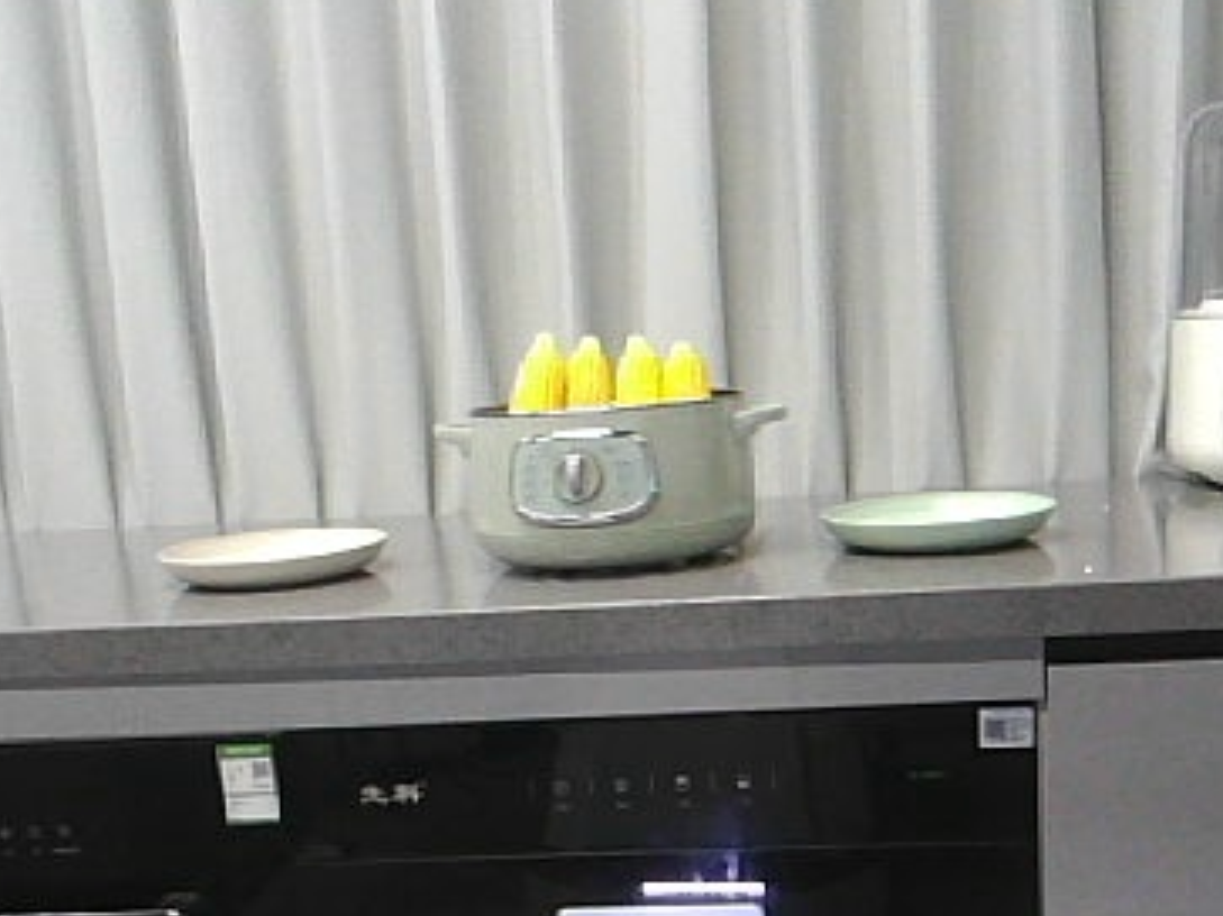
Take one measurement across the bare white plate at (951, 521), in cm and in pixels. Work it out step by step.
Physical span ≈ 17.9 cm
Edge pixels: (823, 521), (1046, 521)
Span in the image = 1046 − 823 = 223 px
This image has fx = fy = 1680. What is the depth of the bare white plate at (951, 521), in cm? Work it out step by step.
Distance from the camera = focal length × physical span / span in the image = 1680 × 17.9 / 223 = 134.9 cm
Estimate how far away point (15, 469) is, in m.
2.011
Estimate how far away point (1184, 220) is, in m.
1.694
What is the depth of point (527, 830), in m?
1.304
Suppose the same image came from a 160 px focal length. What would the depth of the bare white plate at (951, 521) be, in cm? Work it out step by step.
Distance from the camera = focal length × physical span / span in the image = 160 × 17.9 / 223 = 12.8 cm
